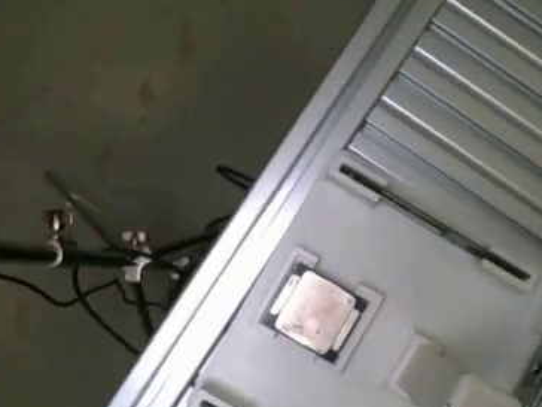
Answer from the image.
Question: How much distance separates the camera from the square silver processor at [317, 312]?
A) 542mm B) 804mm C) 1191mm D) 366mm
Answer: D

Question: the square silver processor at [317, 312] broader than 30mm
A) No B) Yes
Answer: B

